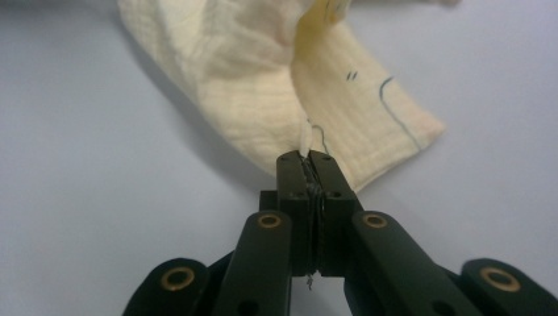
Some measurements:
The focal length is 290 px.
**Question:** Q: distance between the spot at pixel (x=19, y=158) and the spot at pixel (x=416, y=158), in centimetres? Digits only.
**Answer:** 19.8

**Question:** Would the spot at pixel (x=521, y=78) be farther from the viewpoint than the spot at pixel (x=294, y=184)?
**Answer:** yes

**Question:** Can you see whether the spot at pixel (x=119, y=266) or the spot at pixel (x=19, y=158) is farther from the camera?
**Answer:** spot at pixel (x=19, y=158)

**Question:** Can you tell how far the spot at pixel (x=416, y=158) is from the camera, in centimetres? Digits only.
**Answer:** 13.2

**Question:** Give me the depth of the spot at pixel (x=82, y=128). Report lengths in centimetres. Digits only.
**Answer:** 15.2

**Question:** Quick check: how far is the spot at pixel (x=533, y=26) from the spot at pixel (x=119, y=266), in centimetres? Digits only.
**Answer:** 25.7

